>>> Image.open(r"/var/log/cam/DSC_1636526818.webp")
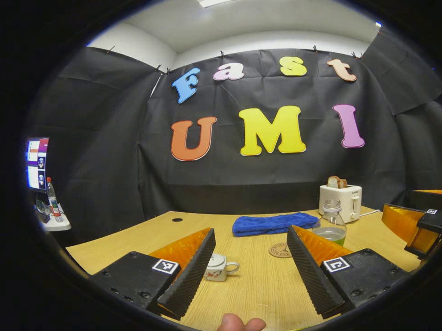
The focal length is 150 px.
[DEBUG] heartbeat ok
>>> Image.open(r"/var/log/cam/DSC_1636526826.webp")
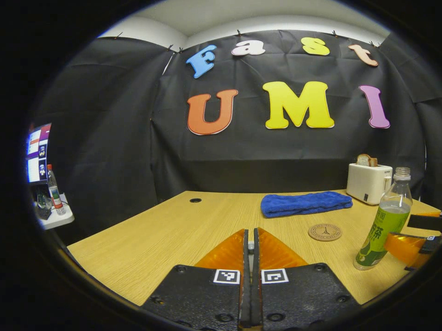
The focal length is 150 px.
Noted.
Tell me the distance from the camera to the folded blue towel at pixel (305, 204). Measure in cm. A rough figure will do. approx. 40 cm
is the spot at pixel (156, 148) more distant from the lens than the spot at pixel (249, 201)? yes
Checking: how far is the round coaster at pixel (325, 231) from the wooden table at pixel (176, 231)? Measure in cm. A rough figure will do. approx. 39 cm
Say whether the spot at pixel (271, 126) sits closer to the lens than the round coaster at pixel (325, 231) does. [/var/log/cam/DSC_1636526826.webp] no
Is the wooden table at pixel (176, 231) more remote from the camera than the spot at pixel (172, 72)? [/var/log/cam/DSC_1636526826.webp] no
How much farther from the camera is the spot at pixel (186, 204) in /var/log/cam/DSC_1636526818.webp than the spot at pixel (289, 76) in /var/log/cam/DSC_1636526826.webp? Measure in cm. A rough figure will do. 24 cm
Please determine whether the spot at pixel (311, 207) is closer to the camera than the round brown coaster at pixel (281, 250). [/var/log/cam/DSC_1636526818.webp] no
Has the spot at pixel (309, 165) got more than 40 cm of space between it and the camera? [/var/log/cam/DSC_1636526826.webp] yes
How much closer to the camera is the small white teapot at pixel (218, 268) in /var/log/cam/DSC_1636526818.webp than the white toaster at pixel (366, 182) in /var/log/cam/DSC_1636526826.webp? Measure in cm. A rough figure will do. 11 cm
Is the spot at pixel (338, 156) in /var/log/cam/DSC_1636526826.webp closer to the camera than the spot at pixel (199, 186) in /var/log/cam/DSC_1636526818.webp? yes
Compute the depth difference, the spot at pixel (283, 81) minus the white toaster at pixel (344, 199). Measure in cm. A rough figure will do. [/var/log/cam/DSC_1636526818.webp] approx. 36 cm
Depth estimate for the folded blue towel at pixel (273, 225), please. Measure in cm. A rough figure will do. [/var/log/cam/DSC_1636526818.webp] approx. 47 cm
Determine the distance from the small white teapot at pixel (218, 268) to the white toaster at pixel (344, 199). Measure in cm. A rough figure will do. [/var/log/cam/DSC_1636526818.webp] approx. 46 cm
